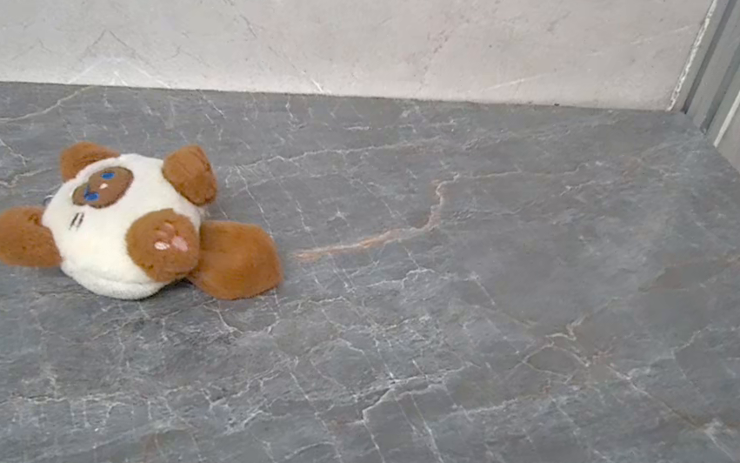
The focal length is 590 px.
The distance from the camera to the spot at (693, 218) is 34 centimetres.
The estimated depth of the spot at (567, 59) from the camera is 45 centimetres.
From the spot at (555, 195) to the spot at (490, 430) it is 17 centimetres.
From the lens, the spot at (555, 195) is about 34 centimetres away.
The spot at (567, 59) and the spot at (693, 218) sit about 16 centimetres from each other.
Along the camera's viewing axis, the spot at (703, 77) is 45 centimetres out.
